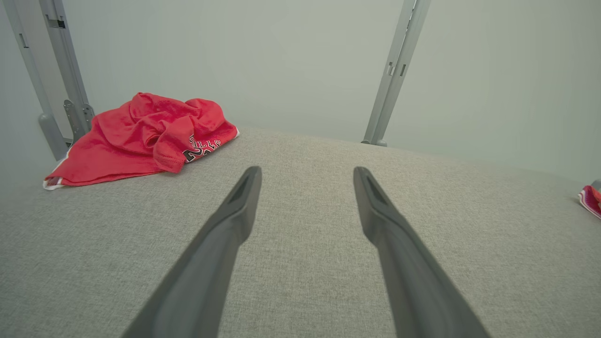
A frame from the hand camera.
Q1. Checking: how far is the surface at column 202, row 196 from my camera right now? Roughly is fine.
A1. 270 mm.

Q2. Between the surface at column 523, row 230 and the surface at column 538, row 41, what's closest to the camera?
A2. The surface at column 523, row 230.

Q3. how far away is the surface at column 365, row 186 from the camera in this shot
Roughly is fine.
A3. 92 mm.

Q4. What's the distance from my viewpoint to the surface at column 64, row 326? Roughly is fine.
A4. 152 mm.

